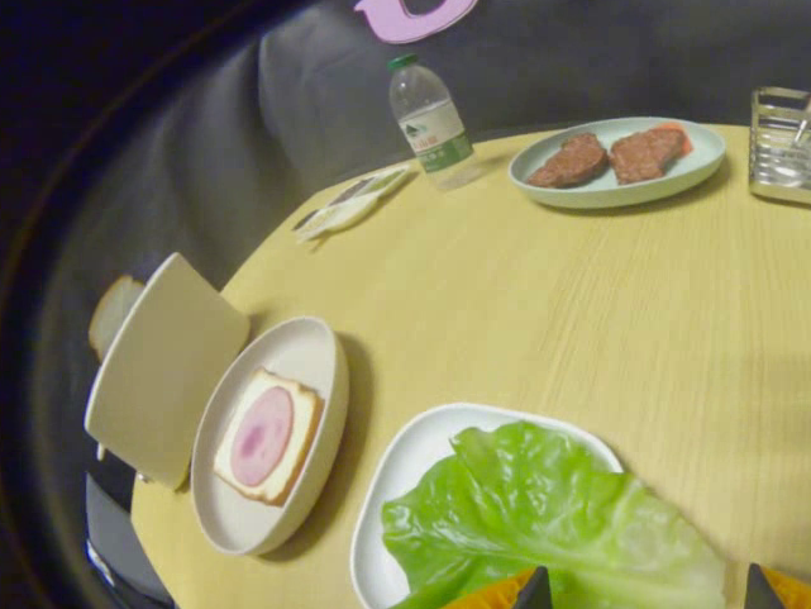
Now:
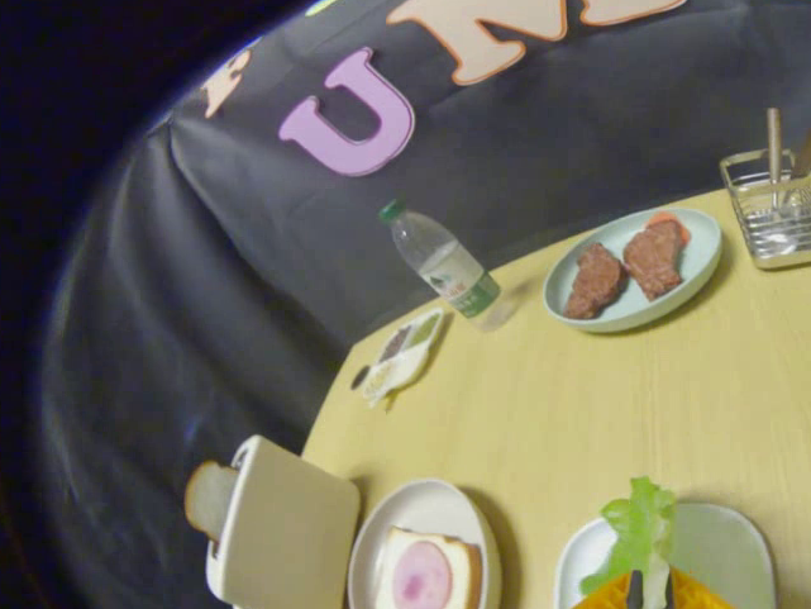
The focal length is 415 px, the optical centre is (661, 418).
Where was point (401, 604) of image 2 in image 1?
[235, 460]
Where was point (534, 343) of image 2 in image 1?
[482, 206]
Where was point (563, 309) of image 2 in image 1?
[526, 178]
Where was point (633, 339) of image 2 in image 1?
[585, 221]
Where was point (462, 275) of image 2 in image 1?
[439, 129]
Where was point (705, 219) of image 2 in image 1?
[714, 137]
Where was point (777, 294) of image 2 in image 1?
[762, 221]
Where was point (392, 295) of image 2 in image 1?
[372, 153]
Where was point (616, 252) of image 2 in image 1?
[606, 143]
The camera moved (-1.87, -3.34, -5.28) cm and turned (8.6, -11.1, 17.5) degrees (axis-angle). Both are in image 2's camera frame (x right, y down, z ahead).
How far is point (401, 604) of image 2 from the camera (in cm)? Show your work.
In image 1: (235, 460)
Lens distortion: too large to triangulate
Depth by eye ≈ 27.5 cm
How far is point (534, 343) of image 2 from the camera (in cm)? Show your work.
In image 1: (482, 206)
Lens distortion: too large to triangulate
Depth by eye ≈ 44.7 cm
